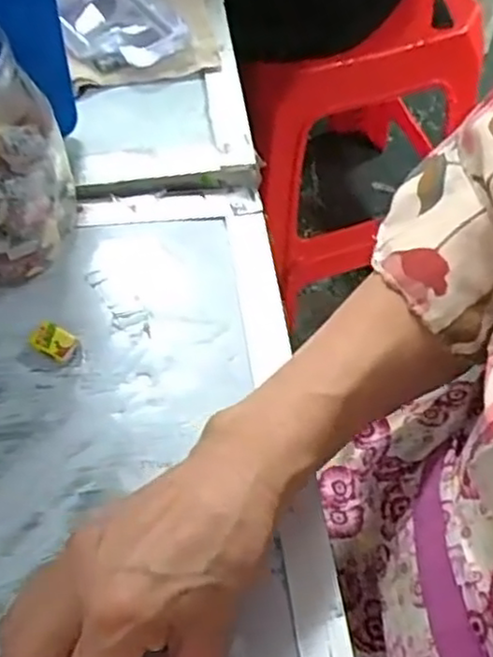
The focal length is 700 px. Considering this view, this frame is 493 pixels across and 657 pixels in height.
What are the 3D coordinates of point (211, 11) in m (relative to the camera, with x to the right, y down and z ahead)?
(-0.027, -0.248, 0.546)

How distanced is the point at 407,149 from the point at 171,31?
94.5 centimetres

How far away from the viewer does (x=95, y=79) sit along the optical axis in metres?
0.50

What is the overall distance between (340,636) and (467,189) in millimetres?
227

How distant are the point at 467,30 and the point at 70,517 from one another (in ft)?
2.45

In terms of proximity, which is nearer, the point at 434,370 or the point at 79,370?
the point at 434,370

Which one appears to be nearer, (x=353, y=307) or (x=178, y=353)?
(x=353, y=307)

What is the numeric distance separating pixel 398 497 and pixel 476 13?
0.69m

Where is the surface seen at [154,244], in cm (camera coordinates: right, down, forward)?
(-5.9, -5.4, 44.7)

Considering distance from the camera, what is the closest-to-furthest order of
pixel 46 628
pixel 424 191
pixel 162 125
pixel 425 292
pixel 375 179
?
1. pixel 46 628
2. pixel 425 292
3. pixel 424 191
4. pixel 162 125
5. pixel 375 179

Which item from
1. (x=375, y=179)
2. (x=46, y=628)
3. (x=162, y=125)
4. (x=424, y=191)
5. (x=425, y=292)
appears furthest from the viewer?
(x=375, y=179)

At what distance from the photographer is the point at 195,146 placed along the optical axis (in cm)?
53.3

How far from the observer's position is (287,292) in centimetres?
106.0

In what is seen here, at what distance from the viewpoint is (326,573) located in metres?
0.34

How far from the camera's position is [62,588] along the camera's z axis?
290mm

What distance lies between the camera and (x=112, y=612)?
25.8cm

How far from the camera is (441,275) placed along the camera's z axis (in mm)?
330

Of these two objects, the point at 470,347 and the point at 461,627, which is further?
the point at 470,347

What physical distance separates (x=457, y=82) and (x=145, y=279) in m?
0.60

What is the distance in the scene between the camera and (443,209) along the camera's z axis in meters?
0.36

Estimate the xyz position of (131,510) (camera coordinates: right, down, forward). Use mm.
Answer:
(-48, 76, 292)

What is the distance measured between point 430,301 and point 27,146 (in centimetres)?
22.2

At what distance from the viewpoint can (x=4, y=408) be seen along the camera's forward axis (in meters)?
0.38
